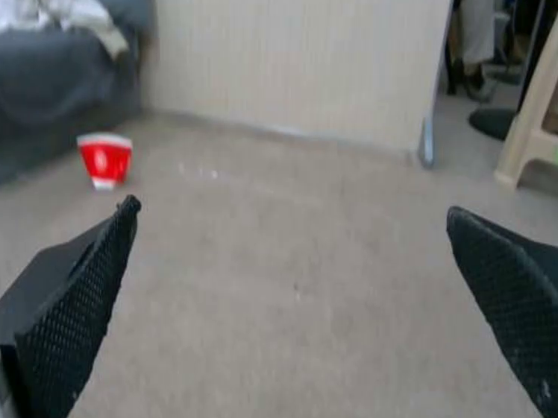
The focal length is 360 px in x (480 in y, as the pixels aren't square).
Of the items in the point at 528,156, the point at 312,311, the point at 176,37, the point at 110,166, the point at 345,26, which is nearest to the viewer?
the point at 312,311

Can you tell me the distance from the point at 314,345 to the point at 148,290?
0.33m

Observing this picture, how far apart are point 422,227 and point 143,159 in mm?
842

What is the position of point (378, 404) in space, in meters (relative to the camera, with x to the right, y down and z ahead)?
(0.144, 0.215, 0.528)

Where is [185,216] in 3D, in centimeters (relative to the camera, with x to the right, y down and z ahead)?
(-23.7, 1.5, 91.6)

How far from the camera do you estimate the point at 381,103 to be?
1.35 metres

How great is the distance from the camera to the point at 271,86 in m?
1.42

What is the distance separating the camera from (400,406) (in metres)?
0.53

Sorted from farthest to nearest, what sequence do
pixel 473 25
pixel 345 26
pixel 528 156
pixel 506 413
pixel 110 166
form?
pixel 473 25
pixel 345 26
pixel 528 156
pixel 110 166
pixel 506 413

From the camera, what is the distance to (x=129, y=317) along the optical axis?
63.2 centimetres

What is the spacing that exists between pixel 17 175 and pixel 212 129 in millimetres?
653

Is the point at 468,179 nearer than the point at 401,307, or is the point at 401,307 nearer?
the point at 401,307

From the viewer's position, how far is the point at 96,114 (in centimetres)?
127.8

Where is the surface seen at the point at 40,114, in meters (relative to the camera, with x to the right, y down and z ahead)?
(-0.688, -0.205, 1.031)

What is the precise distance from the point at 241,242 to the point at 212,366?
307 millimetres

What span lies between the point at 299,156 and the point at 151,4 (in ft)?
2.41

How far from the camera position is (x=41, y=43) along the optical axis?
1.03 m

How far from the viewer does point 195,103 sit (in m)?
1.51

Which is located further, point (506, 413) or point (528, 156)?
point (528, 156)

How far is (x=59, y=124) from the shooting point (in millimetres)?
1125

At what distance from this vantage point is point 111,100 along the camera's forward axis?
134.5 cm

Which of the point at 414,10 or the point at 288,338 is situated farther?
the point at 414,10

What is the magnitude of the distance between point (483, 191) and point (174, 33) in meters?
1.19
